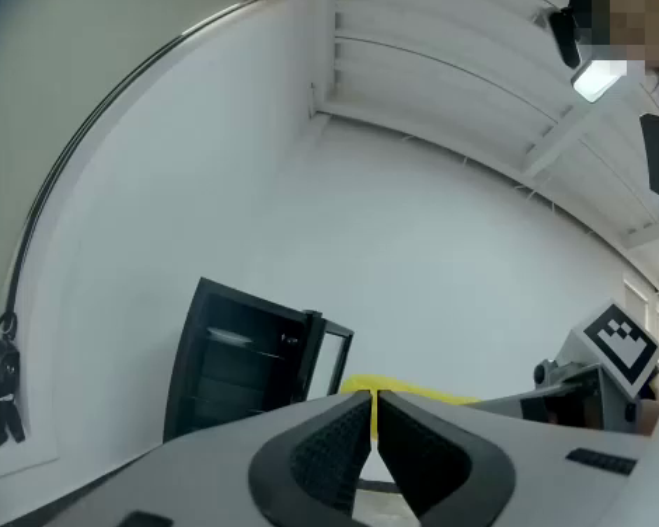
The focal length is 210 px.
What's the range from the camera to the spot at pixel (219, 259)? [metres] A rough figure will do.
1.24 m
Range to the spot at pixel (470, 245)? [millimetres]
1391 mm
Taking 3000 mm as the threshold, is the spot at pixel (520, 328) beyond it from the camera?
no
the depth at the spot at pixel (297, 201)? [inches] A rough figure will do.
61 in
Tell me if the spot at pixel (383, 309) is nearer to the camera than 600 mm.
no
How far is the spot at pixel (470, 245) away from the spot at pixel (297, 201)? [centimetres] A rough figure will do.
134 cm
